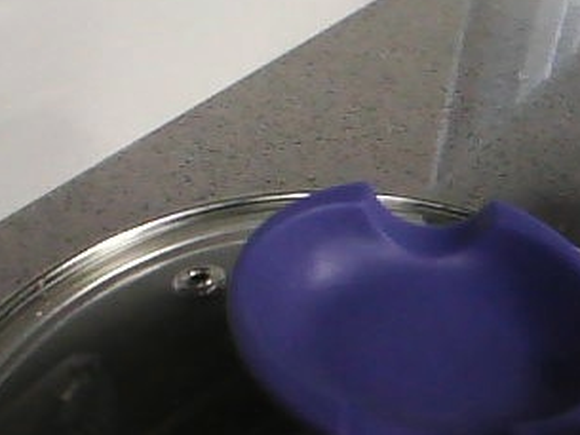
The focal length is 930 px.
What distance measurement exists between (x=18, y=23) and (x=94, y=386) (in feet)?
1.049

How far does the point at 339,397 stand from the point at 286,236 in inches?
1.17

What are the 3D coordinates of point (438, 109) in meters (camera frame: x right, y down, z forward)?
(0.089, -0.065, 0.553)

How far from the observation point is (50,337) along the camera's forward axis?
7.92 inches

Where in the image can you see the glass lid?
(56,316)

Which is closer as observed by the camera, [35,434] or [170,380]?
[35,434]

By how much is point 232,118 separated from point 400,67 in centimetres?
12.5

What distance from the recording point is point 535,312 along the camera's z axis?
0.147 m

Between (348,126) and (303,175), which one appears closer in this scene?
(303,175)

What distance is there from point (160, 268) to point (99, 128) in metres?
0.279

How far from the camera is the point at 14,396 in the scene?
0.626ft

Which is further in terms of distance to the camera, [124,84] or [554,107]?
[554,107]

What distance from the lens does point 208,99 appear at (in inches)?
21.24

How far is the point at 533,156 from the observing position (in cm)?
52.2

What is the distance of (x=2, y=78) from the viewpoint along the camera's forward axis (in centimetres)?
41.2

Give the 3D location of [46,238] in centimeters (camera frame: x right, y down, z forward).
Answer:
(-10.8, 0.9, 43.5)

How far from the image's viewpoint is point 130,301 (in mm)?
209

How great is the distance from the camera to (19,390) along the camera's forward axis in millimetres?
192
